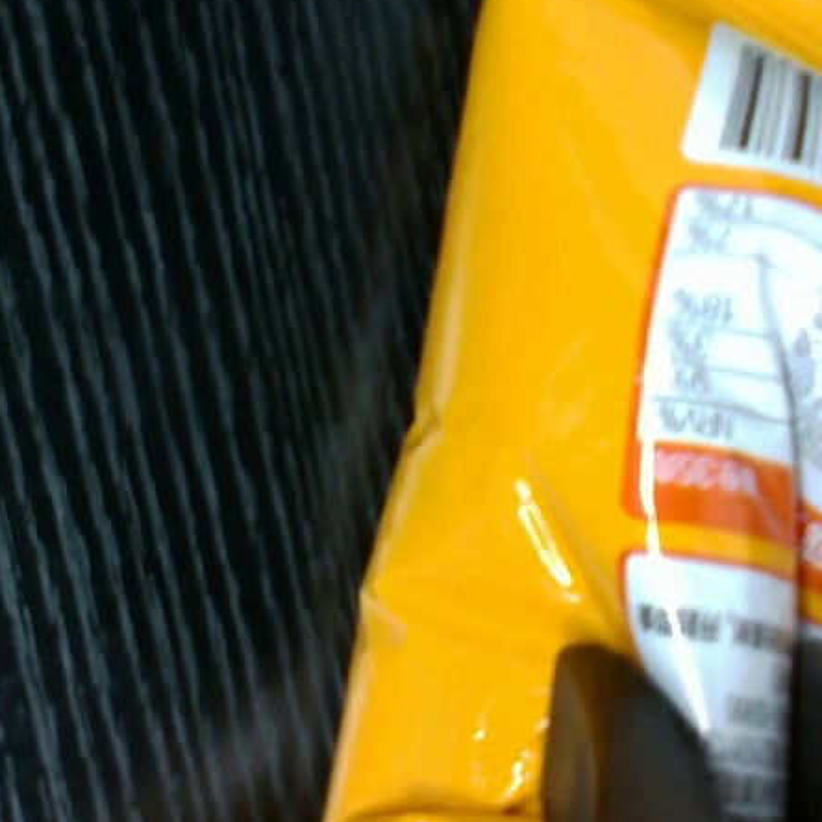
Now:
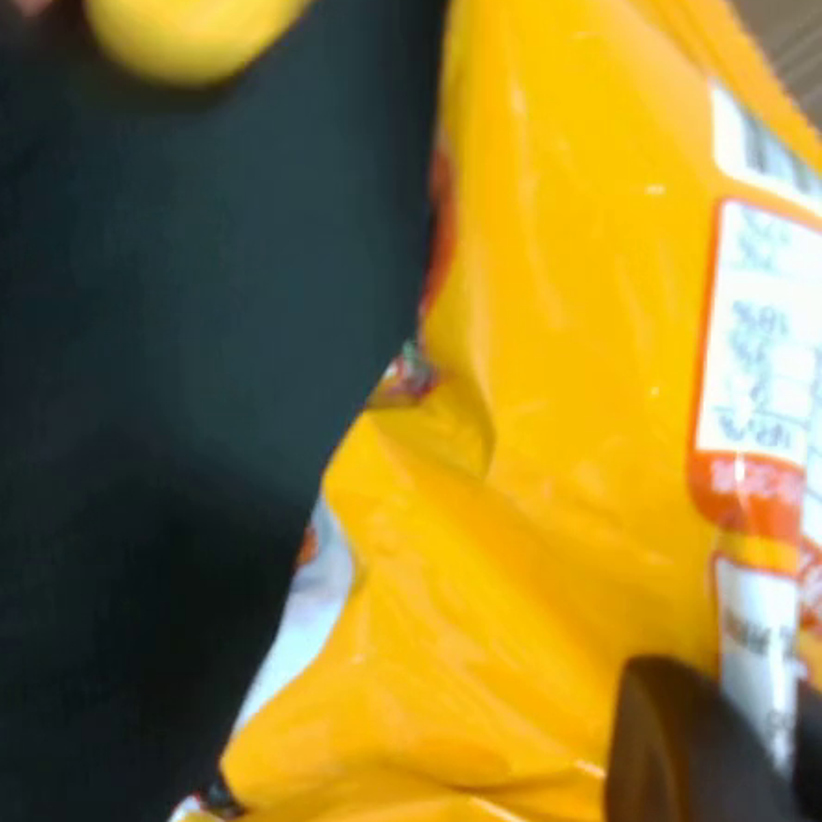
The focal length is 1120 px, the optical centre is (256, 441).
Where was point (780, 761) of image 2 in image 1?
on the gripper
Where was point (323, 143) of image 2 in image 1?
out of view
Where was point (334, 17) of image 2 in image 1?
out of view
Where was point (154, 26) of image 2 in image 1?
out of view
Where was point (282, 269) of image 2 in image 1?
out of view
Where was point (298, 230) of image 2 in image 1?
out of view
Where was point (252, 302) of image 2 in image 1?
out of view
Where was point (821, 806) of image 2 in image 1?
on the gripper
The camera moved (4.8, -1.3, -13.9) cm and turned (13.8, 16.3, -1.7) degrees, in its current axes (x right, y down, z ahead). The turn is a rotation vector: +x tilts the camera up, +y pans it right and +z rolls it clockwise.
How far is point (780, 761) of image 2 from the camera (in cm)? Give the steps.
Same point in image 1: it moves with the camera, so can't triangulate
Estimated depth ≈ 9.3 cm
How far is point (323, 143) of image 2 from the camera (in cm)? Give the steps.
Same point in image 1: out of view, so can't triangulate
Estimated depth ≈ 33.2 cm
